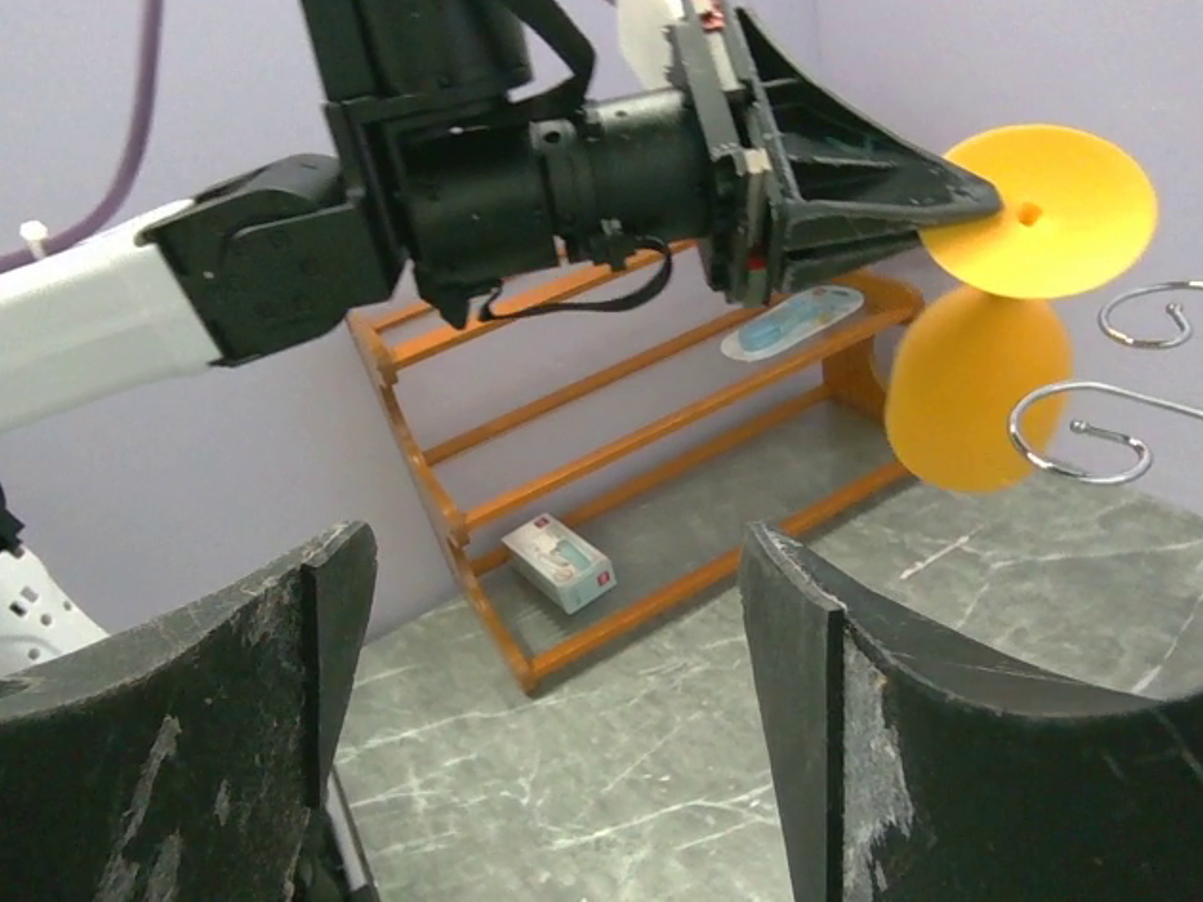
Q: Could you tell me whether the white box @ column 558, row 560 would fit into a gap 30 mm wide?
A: Nope
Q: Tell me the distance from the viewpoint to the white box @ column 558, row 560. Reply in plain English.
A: Seen from the camera, the white box @ column 558, row 560 lies at a depth of 29.7 in.
